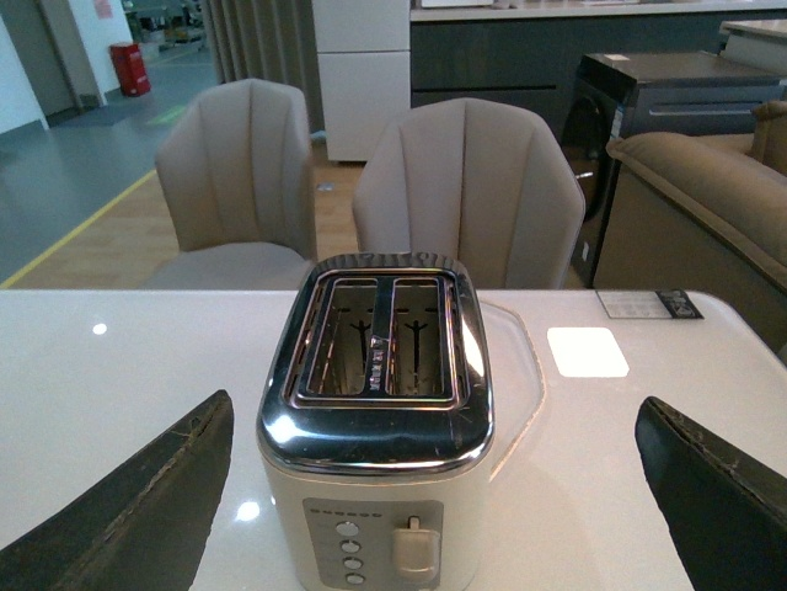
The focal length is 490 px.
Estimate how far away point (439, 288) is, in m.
0.422
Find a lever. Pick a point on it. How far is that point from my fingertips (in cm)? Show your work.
Where the fingertips would meet: pixel (432, 411), depth ≈ 10.0 cm
Lever: pixel (417, 549), depth ≈ 29.9 cm
Ahead = object depth - fingertip depth = 29.9 - 10.0 = 19.9 cm
Right of the fingertips ≈ 0.7 cm
Down from the fingertips ≈ 13.0 cm
Straight-line distance = sqrt(ahead^2 + right^2 + down^2) = sqrt(19.9^2 + 0.7^2 + 13.0^2) = 23.8 cm
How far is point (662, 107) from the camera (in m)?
1.756
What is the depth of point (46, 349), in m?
0.677
